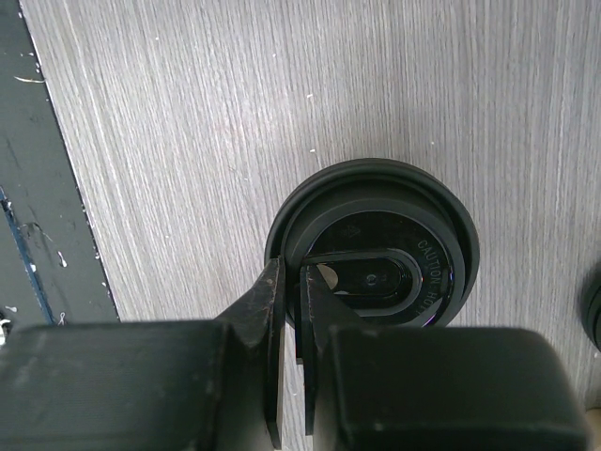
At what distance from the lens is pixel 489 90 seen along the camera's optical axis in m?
0.226

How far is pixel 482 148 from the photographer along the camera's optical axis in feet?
0.779

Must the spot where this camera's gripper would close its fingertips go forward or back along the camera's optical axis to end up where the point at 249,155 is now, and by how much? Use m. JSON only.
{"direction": "forward", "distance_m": 0.100}

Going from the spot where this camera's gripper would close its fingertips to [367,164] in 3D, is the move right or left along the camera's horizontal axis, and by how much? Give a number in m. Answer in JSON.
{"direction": "right", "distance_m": 0.028}

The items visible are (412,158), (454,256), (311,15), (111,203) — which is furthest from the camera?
(111,203)

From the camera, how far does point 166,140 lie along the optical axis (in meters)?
0.251

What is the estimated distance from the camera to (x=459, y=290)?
5.61 inches

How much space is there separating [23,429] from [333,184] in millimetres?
123

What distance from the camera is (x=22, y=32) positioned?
0.234 meters

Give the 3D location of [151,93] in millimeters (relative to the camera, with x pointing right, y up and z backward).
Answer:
(-99, 87, -241)

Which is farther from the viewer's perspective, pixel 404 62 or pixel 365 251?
pixel 404 62

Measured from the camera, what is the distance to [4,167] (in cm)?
26.4

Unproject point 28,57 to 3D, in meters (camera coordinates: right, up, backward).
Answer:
(-0.179, 0.110, -0.239)

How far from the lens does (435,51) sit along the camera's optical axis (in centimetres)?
22.1

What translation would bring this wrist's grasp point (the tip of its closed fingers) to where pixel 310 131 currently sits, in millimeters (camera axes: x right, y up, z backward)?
(8, 80, -92)

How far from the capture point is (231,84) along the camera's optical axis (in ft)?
0.774

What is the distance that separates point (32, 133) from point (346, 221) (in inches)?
9.65

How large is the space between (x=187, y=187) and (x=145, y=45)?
0.308ft

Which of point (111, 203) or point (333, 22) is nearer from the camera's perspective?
point (333, 22)

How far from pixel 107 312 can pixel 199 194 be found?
13.3 cm

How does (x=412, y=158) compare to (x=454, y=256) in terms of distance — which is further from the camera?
(x=412, y=158)

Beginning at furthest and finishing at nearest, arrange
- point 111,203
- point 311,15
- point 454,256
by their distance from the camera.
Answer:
point 111,203, point 311,15, point 454,256

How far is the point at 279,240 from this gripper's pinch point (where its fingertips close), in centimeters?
1.3

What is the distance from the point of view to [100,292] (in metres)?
0.293

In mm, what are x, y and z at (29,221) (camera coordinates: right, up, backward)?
(-207, 3, -277)

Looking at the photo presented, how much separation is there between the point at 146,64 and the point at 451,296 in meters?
0.226

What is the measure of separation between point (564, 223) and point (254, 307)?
248mm
